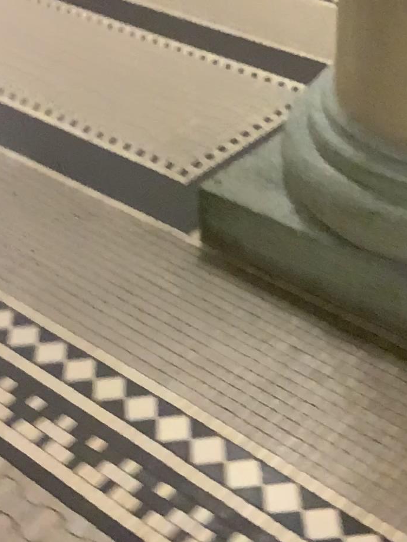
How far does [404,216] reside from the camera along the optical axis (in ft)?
4.45

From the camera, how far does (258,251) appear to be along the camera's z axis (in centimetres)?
157

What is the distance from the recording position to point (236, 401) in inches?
53.0

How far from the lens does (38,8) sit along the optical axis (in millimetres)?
2575

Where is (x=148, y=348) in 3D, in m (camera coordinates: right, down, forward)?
(-0.08, 0.12, 1.44)

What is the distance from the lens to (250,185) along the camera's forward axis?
159cm

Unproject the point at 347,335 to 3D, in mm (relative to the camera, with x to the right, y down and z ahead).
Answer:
(222, 99, 1450)

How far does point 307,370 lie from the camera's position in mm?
1390

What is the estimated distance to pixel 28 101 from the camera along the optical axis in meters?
2.11

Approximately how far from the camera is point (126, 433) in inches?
51.5

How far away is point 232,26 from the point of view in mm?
2406

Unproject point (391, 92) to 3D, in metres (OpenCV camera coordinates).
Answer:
(0.27, -0.26, 1.34)
